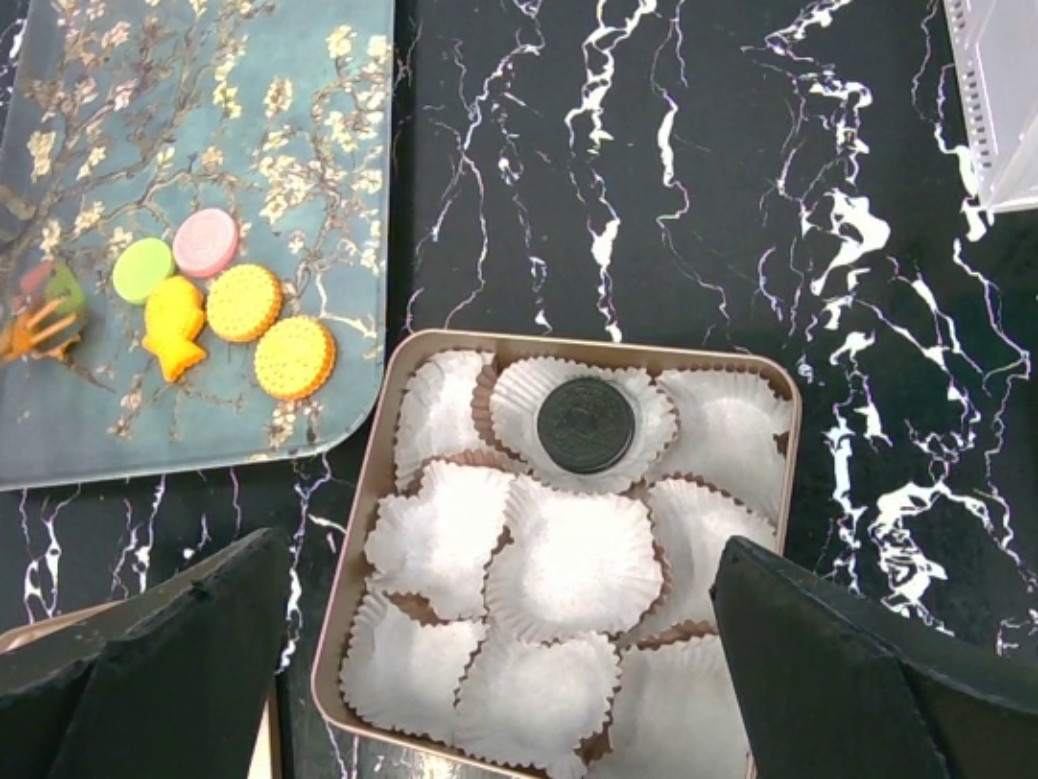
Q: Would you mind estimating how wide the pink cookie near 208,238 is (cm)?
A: 4.5 cm, roughly.
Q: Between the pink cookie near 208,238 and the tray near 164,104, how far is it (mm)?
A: Just about 134 mm.
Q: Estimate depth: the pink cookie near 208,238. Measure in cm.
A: It's about 46.4 cm away.
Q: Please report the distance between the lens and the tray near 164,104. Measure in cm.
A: Approximately 51.9 cm.
